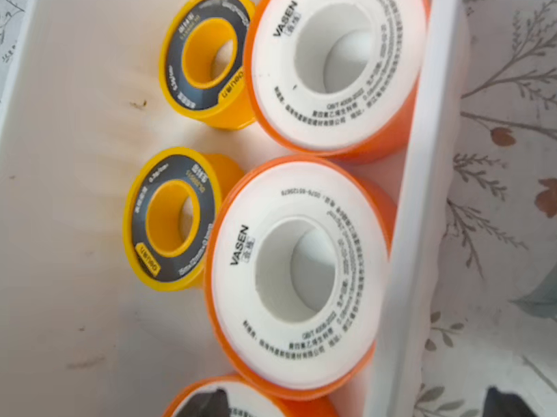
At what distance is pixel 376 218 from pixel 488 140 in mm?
48

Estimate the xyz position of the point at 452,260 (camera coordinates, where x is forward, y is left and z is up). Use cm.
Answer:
(15.1, -5.9, -1.6)

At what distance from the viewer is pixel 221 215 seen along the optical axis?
0.17m

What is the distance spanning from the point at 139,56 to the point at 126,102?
0.02 meters

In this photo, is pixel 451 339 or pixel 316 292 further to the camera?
pixel 316 292

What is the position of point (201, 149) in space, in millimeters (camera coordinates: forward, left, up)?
(215, 33, 26)

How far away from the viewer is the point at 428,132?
0.322 feet

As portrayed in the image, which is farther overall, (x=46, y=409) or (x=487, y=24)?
(x=46, y=409)

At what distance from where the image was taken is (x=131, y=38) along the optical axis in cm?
20.6

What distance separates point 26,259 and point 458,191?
166 millimetres

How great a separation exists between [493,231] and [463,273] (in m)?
0.02

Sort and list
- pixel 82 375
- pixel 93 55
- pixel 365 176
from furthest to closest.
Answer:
pixel 82 375 → pixel 93 55 → pixel 365 176

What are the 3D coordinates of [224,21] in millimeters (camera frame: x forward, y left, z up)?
(193, 22, 74)

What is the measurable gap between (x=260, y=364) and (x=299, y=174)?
0.198 feet

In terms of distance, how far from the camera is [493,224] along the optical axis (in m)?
0.14

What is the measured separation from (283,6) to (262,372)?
0.12 m

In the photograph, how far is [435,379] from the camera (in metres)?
0.15

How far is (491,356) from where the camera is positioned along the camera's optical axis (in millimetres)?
142

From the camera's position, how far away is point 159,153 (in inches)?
8.06

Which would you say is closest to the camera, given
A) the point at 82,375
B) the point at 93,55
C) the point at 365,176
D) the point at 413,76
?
the point at 413,76

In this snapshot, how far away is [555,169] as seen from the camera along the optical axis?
13.3cm

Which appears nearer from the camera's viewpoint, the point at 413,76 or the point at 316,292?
the point at 413,76

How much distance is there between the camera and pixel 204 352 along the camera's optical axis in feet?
0.67
